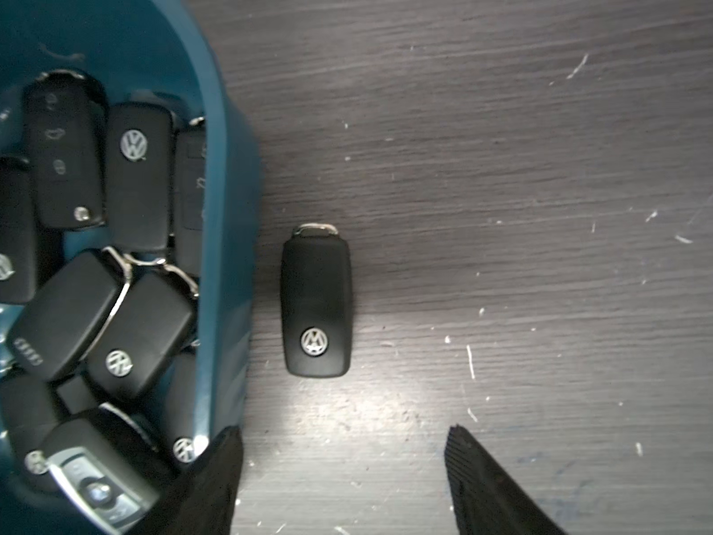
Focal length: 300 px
Q: Based on this photo, what's the distance between the point at (x=220, y=162) and the car key located at (x=315, y=301)?
A: 2.8 inches
Q: I want to know how far the point at (x=477, y=38) is from the camera.
A: 5.4 inches
Q: Checking: how far is the point at (x=528, y=34) from the point at (x=477, y=38)?
A: 0.9 inches
Q: Which is more close to camera, the car key located at (x=315, y=301) or the point at (x=220, y=162)?
A: the point at (x=220, y=162)
Q: Taking depth into account, what's the distance between the point at (x=514, y=477) and the point at (x=366, y=277)?
A: 5.0 inches
Q: Find the depth of the point at (x=683, y=97).
A: 5.3 inches
Q: What's the depth to the point at (x=492, y=295)?
A: 5.9 inches
Q: Looking at this photo, what's the depth of the point at (x=514, y=477)?
A: 6.2 inches
